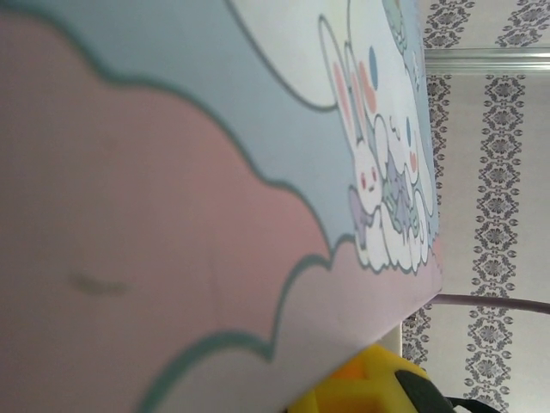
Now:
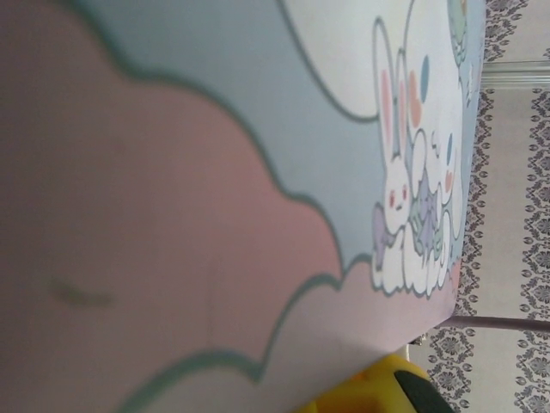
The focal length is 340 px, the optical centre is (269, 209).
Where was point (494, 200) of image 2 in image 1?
[450, 181]
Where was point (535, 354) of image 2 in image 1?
[484, 323]
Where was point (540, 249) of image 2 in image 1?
[491, 226]
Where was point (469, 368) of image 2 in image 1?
[426, 339]
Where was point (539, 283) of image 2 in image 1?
[488, 258]
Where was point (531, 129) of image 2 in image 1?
[484, 114]
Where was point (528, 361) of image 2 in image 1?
[478, 330]
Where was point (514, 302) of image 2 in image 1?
[466, 276]
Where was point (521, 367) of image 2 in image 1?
[471, 335]
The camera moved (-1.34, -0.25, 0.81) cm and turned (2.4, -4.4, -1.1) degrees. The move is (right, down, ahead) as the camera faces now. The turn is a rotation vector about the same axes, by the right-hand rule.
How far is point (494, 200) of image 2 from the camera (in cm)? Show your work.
Match in image 1: (450, 181)
Lens distortion: small
Without the rotation = (450, 181) rotated by (-2.4, 4.4, 1.1) degrees = (485, 198)
Shift in x = 485 − 494 = -9 px, too small to triangulate
Depth by eye ≈ 63.5 cm
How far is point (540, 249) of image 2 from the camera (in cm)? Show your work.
Match in image 1: (491, 226)
Lens distortion: small
Without the rotation = (491, 226) rotated by (-2.4, 4.4, 1.1) degrees = (531, 246)
Shift in x = 531 − 540 = -9 px, too small to triangulate
Depth by eye ≈ 59.2 cm
